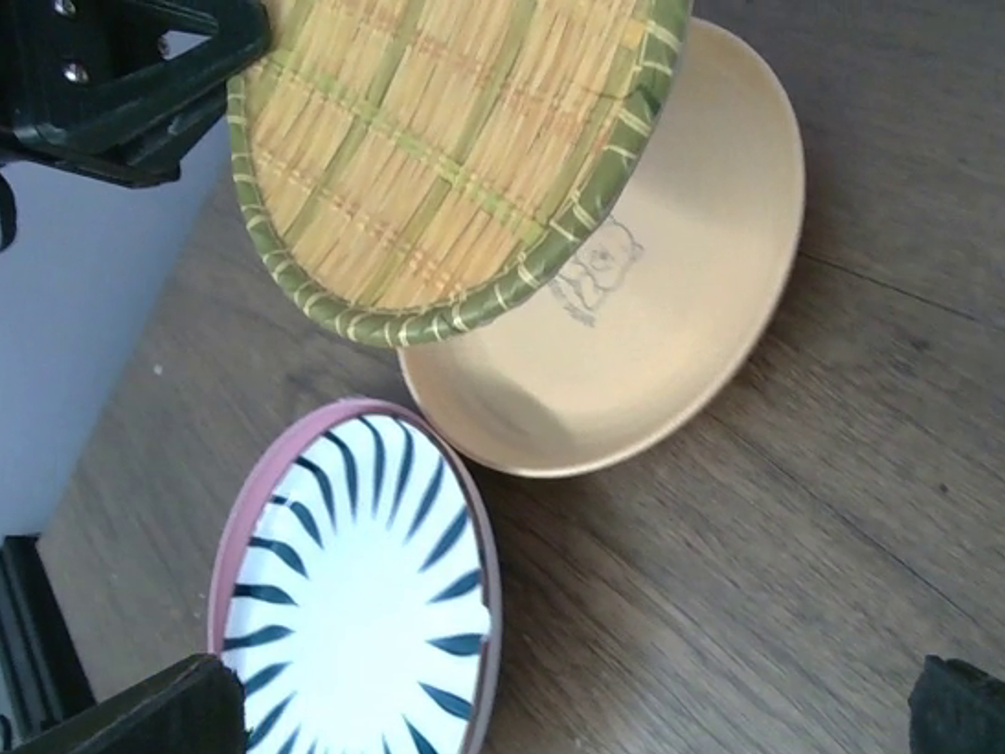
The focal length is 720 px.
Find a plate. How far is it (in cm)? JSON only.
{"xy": [596, 368], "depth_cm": 30.8}
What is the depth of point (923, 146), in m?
0.25
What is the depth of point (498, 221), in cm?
19.2
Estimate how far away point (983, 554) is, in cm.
21.8
